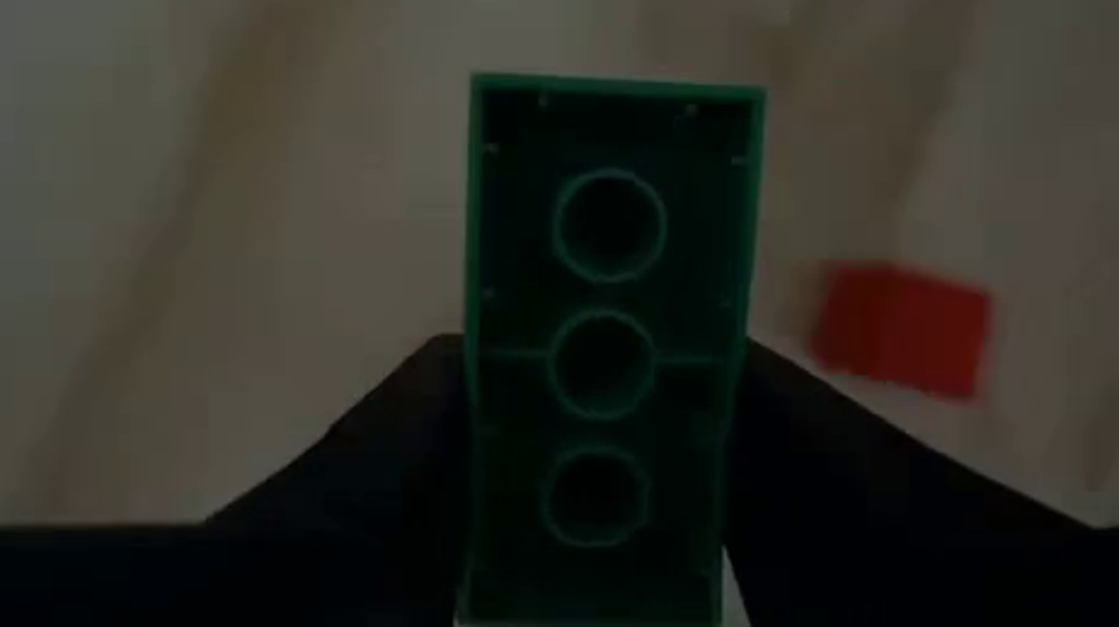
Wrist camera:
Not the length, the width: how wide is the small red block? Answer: 2.7 centimetres.
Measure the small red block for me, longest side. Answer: 4.0 centimetres.
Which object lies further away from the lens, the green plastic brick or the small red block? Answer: The small red block.
